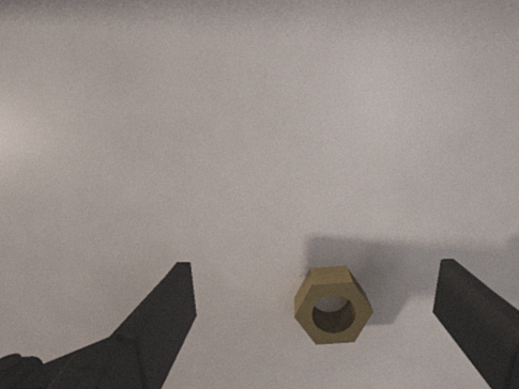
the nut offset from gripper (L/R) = Right by 1.2 centimeters.
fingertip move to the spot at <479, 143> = Right by 7.7 centimeters; up by 5.2 centimeters; forward by 3.5 centimeters.
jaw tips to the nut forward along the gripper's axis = 2.6 centimeters.
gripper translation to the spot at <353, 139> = Right by 1.9 centimeters; up by 5.3 centimeters; forward by 3.6 centimeters.
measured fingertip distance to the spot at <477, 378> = 12.8 centimeters.
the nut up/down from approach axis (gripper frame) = Down by 3.5 centimeters.
